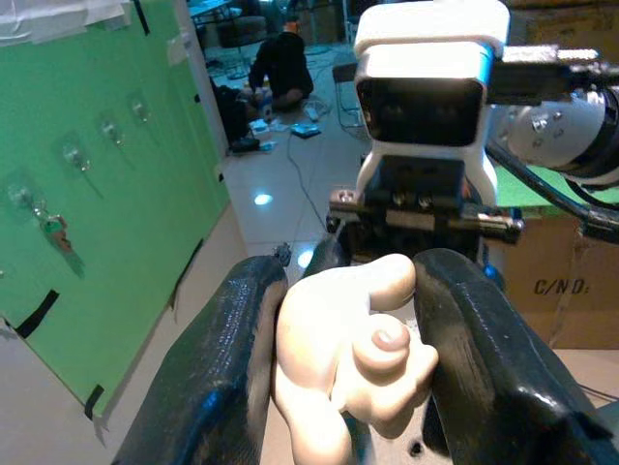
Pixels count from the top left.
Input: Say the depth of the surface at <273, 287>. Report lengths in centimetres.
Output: 8.8 cm
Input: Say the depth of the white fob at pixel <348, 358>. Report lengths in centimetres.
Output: 7.9 cm
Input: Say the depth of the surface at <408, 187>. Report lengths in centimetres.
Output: 15.3 cm
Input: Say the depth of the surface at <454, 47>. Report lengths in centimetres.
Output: 11.9 cm
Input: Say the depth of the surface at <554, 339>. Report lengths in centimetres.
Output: 99.8 cm
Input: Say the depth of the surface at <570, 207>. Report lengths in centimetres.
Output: 18.1 cm
